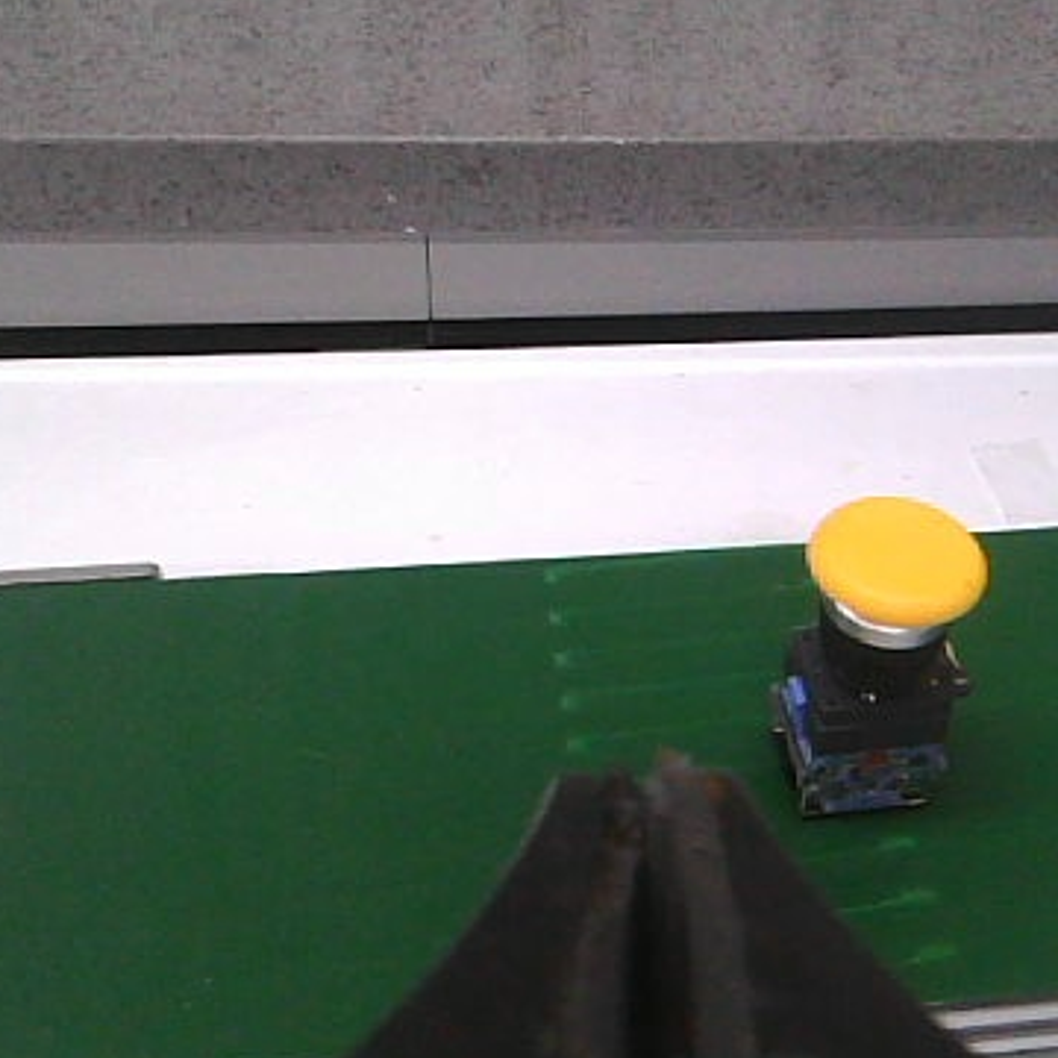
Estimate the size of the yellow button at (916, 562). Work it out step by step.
Physical size ≈ 3.8 cm
Endpoints: (809, 562), (985, 562)
Apparent size = 985 - 809 = 176 px
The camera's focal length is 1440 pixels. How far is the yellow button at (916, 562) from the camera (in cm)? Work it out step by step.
Depth = focal length × physical size / apparent size = 1440 × 3.8 / 176 = 31.1 cm
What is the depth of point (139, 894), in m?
0.322
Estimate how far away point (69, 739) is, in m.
0.353
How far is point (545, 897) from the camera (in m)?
0.091
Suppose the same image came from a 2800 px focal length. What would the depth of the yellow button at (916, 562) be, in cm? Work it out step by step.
Depth = focal length × physical size / apparent size = 2800 × 3.8 / 176 = 60.5 cm
